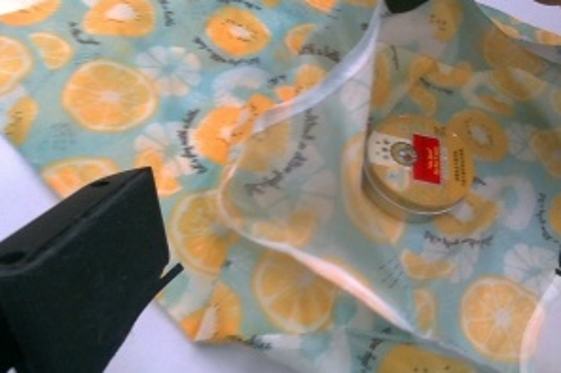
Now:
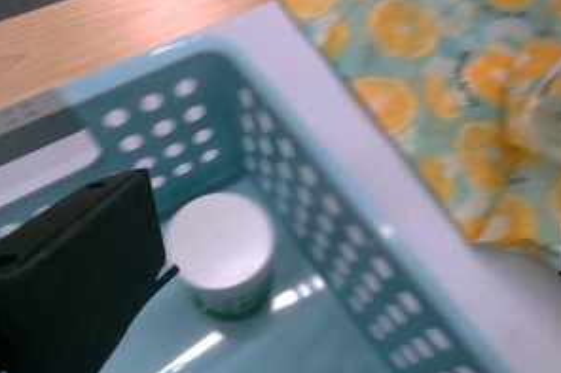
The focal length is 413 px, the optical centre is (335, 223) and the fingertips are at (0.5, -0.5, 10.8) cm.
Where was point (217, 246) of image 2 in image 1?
out of view
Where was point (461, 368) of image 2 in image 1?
out of view
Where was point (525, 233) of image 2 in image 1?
[230, 329]
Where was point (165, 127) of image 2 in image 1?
out of view
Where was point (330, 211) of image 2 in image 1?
out of view
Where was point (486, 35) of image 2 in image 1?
[214, 88]
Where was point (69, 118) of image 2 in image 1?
out of view
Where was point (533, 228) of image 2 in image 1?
[236, 321]
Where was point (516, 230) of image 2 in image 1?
[222, 325]
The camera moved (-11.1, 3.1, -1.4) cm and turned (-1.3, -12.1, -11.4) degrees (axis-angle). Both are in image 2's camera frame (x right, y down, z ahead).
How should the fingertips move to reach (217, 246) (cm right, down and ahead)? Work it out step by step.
Same point in image 1: out of view, so can't triangulate
Estimated depth ≈ 15.6 cm
Right of the camera = (x - centre x) * depth / focal length = (217 - 335) * 15.6 / 413 = -4.5 cm
Down from the camera = (y - centre y) * depth / focal length = (246 - 223) * 15.6 / 413 = 0.9 cm
From the fingertips = (right, down, depth) - fingertips = (-4.5, 0.9, 15.6) - (0.5, -0.5, 10.8) = (-5.0, 1.4, 4.8) cm
If I closed now, would that point be between the fingertips? no
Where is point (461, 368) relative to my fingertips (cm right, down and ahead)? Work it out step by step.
Same point in image 1: out of view, so can't triangulate
Estimated depth ≈ 13.2 cm
Right of the camera = (x - centre x) * depth / focal length = (461 - 335) * 13.2 / 413 = 4.0 cm
Down from the camera = (y - centre y) * depth / focal length = (368 - 223) * 13.2 / 413 = 4.6 cm
From the fingertips = (right, down, depth) - fingertips = (4.0, 4.6, 13.2) - (0.5, -0.5, 10.8) = (3.5, 5.1, 2.4) cm
If I closed now, would that point be between the fingertips? no
